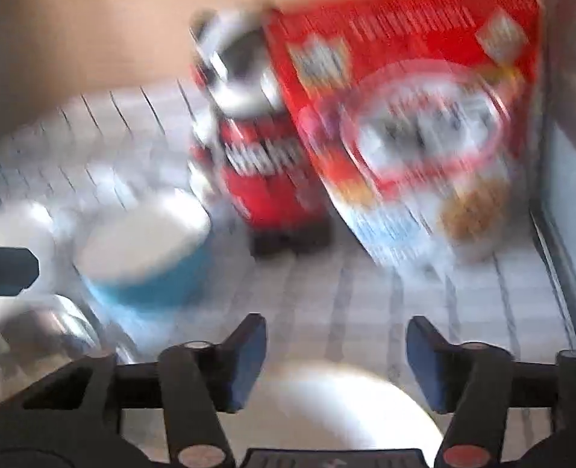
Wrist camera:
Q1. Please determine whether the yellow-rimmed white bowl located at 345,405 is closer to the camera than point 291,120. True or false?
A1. true

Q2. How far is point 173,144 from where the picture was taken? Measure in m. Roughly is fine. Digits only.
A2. 0.54

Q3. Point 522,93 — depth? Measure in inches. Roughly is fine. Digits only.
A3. 13

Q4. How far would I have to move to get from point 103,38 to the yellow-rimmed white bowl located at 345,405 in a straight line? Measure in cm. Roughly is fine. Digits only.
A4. 49

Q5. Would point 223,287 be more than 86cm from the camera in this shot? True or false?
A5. false

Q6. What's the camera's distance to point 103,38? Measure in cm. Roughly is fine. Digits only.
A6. 48

